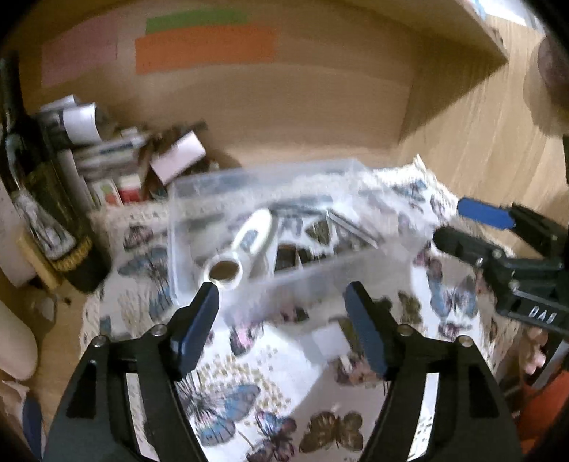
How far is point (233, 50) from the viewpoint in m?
0.239

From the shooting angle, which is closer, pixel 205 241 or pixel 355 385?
pixel 355 385

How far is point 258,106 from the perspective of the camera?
31.6cm

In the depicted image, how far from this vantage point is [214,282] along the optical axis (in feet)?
0.614

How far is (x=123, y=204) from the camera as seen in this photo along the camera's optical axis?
0.222m

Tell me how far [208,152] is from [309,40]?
9.83 inches

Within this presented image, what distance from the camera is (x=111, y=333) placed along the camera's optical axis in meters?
0.161

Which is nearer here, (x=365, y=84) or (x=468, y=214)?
(x=468, y=214)

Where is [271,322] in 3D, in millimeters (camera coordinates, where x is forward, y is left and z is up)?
(201, 12, -87)

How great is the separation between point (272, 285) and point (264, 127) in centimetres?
28.4

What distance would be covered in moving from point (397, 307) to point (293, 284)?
0.454 ft

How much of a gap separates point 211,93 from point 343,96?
233 millimetres

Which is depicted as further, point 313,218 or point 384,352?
point 313,218

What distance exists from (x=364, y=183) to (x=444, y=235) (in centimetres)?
19.8

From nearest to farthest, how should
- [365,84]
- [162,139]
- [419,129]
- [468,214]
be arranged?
[468,214] < [162,139] < [365,84] < [419,129]

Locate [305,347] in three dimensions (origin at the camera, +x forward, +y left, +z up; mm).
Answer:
(185, -19, -106)

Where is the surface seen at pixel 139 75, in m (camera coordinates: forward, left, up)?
(0.208, 0.203, 0.218)

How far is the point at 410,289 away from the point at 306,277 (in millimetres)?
160

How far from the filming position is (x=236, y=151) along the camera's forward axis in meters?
0.356

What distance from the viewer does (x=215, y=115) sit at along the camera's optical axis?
301 mm

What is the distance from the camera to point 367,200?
307 millimetres

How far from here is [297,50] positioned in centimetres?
26.6

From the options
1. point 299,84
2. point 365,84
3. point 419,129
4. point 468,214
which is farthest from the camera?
point 419,129
